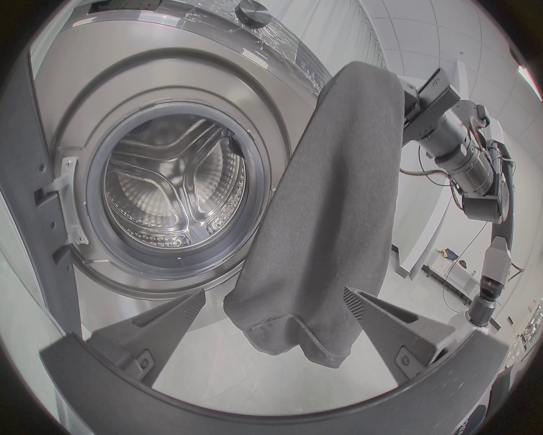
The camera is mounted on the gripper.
- Distance of the point at [250, 133] from the lens in meters? Leave out the unit.
= 0.229
- Tell me the distance between the camera and the point at [206, 217]. I need it in meters. Leave out the unit.
= 0.579
- Depth of the point at [198, 184] minus depth of the point at [203, 104] in meters? Leave out the unit.
= 0.335
- Tell me which of the point at [217, 220] and the point at [165, 149] is more distant from the lens.
= point at [217, 220]
- Are the camera and the point at [209, 191] separated by more than 1 m?
= No.
- How far from the point at [206, 217] is the point at [165, 149] in meters? Leave out the unit.
= 0.301
- Give an estimate of the distance between the point at [203, 104] and the point at [209, 191]. I need it in meters. Leave out the unit.
= 0.416
